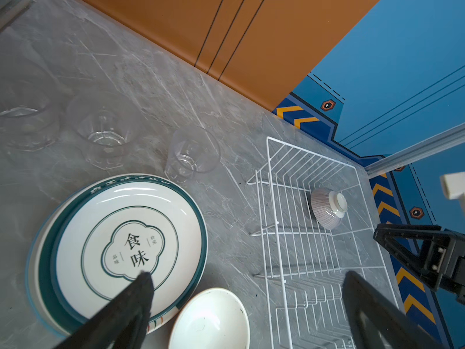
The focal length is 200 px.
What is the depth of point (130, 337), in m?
0.077
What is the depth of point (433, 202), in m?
0.720
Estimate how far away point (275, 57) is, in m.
0.521
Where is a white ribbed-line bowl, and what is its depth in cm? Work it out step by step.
Location: (328, 208)
Endpoints: (313, 212), (346, 201)
Span in the image = sqrt((346 - 313)^2 + (212 - 201)^2) = 35 px
True span ≈ 9.7 cm
Depth = focal length * true span / span in the image = 200 * 9.7 / 35 = 55.4 cm
